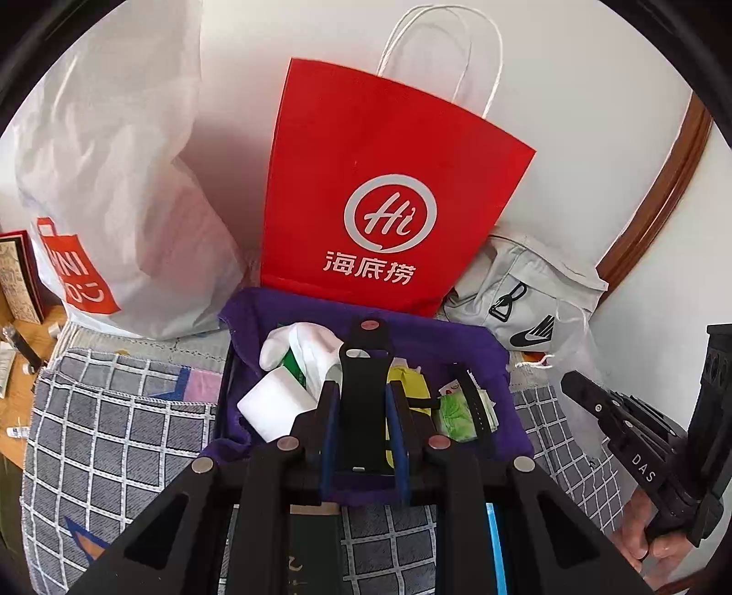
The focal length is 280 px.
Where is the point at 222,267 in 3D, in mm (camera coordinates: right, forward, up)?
(-139, 255, 50)

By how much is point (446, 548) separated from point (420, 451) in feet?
0.110

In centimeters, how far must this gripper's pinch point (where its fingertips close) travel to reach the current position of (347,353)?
1.9

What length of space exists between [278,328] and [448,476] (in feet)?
0.883

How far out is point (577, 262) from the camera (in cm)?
38.0

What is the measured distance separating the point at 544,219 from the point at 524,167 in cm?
25.6

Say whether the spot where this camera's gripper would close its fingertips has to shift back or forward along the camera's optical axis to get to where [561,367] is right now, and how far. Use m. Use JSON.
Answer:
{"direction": "forward", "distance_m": 0.038}

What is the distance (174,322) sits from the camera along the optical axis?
9.15 inches

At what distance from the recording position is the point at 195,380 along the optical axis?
24.4 cm

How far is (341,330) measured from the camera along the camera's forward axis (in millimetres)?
326

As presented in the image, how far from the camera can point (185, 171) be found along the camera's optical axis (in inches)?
6.97

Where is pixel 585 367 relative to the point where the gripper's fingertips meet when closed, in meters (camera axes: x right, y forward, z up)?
(0.160, 0.022, 0.000)

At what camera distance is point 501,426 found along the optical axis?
301 millimetres

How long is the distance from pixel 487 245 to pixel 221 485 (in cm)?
36.6

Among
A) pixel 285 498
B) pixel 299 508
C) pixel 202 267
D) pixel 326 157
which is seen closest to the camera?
pixel 285 498

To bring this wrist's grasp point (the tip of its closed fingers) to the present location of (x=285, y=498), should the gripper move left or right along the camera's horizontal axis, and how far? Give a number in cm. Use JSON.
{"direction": "left", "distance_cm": 2.0}

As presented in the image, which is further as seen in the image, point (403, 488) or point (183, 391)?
point (183, 391)

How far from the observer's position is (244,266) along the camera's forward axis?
0.982 ft

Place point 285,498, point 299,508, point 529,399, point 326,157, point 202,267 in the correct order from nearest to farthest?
point 285,498 → point 299,508 → point 326,157 → point 202,267 → point 529,399

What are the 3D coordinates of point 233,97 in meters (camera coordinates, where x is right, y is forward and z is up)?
(-0.141, 0.212, 0.242)

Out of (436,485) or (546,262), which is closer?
(436,485)

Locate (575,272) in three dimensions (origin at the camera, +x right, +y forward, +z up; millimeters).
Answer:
(348, 357, 74)

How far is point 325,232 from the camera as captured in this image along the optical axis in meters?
0.253

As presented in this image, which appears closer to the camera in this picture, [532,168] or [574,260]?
[532,168]

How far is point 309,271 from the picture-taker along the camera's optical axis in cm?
29.0

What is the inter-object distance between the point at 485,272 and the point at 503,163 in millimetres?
168

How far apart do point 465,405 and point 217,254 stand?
0.304 m
